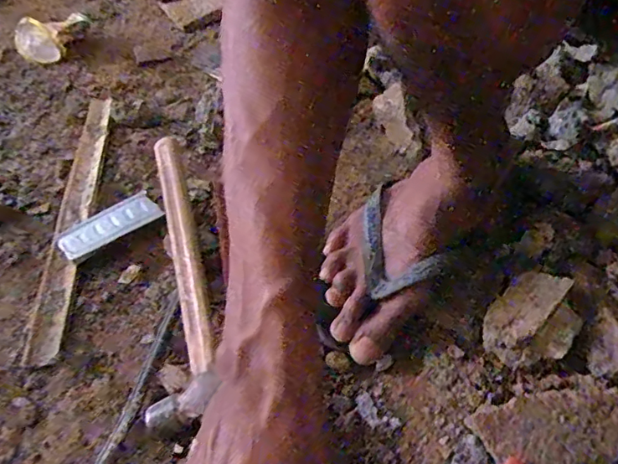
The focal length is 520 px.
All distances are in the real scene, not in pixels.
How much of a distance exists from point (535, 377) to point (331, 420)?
161mm

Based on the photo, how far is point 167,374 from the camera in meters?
0.416

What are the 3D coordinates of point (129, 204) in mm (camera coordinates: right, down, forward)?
(-181, -27, 527)

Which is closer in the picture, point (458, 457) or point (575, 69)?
point (458, 457)

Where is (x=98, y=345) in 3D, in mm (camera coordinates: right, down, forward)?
(-180, 97, 448)

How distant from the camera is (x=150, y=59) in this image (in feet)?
2.447

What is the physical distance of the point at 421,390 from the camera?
406mm

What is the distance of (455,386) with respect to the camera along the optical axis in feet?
1.333

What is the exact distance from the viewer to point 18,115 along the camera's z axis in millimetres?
665

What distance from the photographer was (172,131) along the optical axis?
63.5cm

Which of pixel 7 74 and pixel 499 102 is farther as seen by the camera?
pixel 7 74

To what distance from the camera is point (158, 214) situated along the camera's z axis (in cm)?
52.7

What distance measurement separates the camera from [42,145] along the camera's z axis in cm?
62.1

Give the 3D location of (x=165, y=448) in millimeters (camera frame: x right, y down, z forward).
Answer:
(-106, 160, 387)

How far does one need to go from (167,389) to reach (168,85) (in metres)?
0.431

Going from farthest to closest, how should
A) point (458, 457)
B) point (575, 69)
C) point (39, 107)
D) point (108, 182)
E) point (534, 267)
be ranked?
point (39, 107)
point (108, 182)
point (534, 267)
point (575, 69)
point (458, 457)

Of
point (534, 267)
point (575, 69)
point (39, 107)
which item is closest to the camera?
point (575, 69)

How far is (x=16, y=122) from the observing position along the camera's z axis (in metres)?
0.655

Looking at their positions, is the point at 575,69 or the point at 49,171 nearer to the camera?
the point at 575,69

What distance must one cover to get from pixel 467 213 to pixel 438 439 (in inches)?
7.07

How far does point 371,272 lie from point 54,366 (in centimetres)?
27.5

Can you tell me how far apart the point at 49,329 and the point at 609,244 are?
502 millimetres

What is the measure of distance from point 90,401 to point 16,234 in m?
0.207
